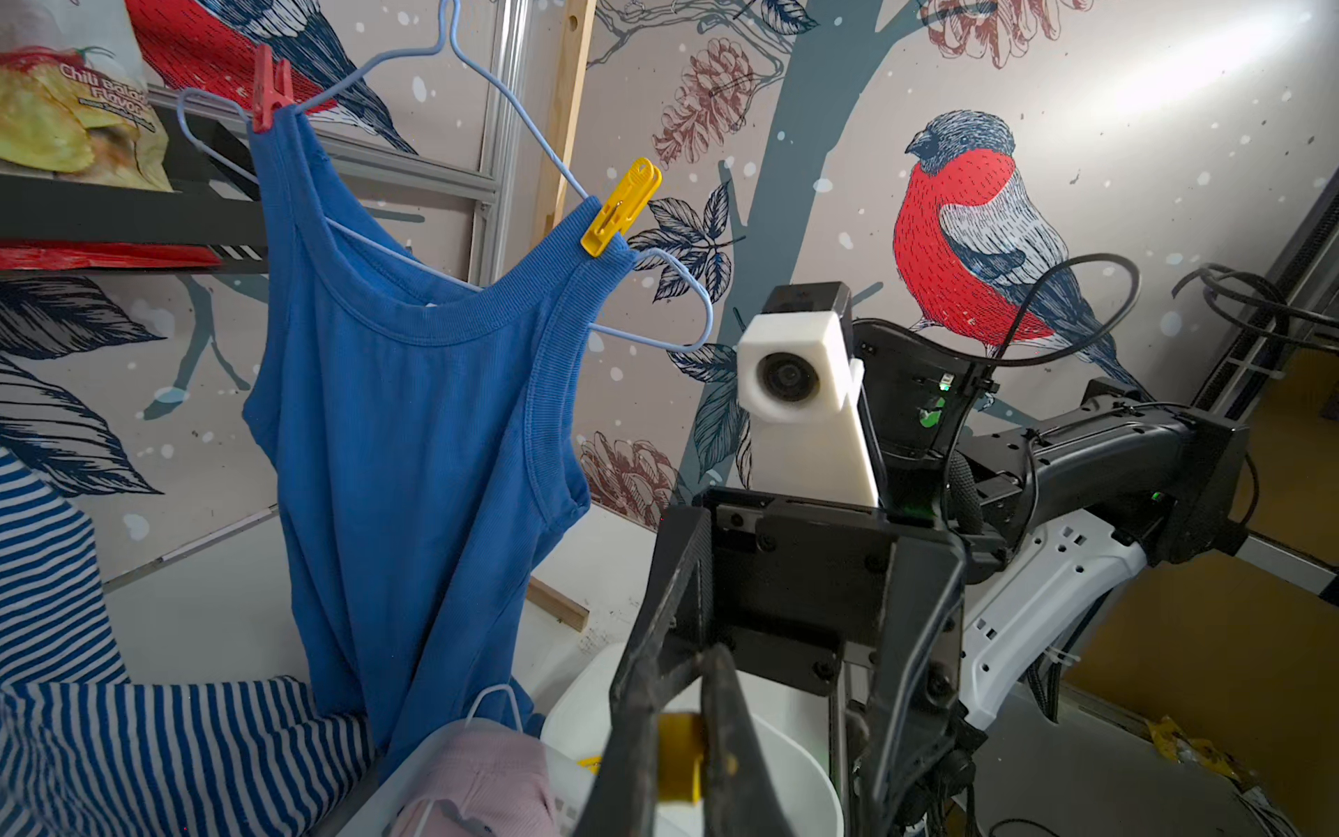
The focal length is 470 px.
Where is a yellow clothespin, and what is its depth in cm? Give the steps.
Position in the image: (639, 184)
Edge pixels: (590, 254), (653, 165)
Span in pixels = sqrt((653 - 590)**2 + (254 - 165)**2) = 109 px
Physical span ~ 5.6 cm
Distance from the camera = focal length * physical span / span in pixels = 470 * 5.6 / 109 = 24.1 cm
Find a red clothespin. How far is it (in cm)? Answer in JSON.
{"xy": [267, 100], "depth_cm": 29.7}
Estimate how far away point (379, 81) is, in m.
0.574
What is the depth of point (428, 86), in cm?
63.3
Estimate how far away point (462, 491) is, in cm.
31.6
